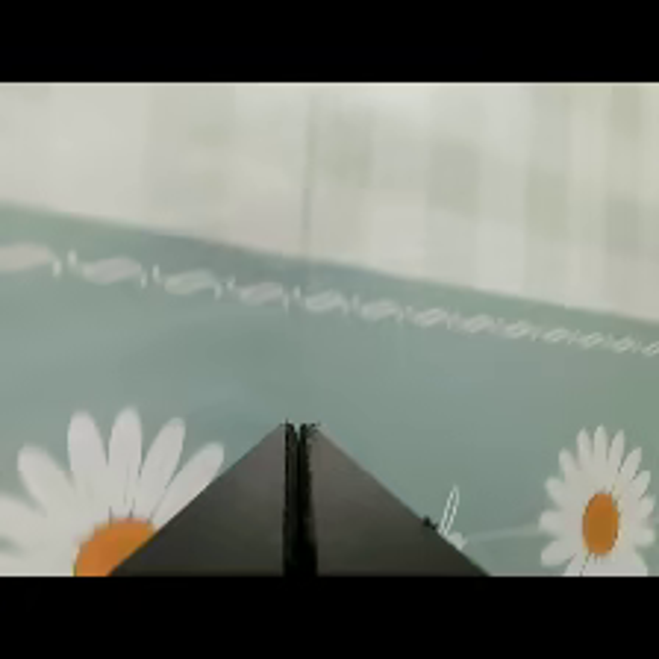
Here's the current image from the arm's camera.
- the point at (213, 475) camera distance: 31 centimeters
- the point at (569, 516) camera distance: 44 centimeters
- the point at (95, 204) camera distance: 28 centimeters
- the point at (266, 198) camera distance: 33 centimeters
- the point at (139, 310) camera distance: 29 centimeters
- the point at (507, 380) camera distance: 41 centimeters
